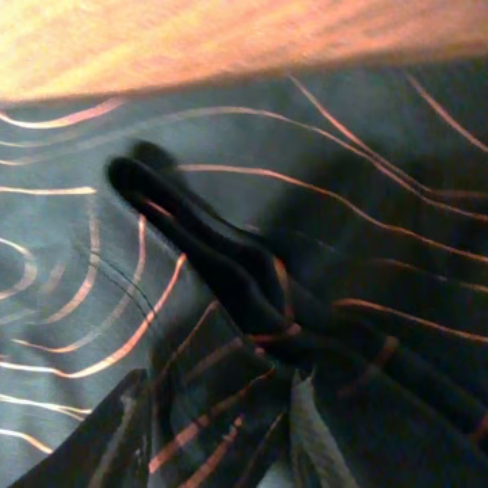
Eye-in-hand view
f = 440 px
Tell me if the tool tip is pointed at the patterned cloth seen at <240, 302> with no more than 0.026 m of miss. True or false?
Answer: True
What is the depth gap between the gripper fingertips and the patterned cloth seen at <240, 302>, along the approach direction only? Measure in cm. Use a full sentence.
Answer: To be level with the patterned cloth seen at <240, 302>, the gripper must still advance 2.4 cm.
